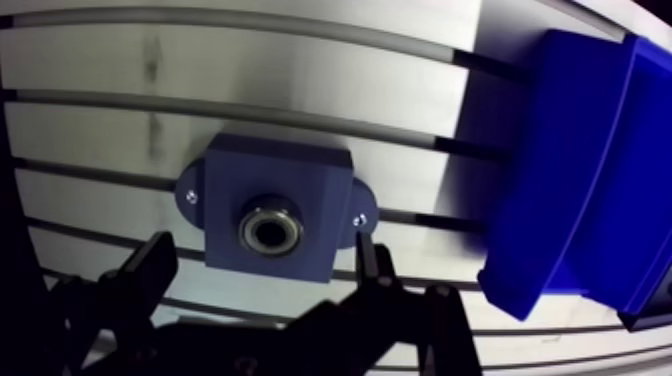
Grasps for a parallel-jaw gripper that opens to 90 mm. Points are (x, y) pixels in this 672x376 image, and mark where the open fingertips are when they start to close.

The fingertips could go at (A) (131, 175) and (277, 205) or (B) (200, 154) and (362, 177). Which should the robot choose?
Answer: B

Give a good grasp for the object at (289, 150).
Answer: [[199, 195], [354, 217]]

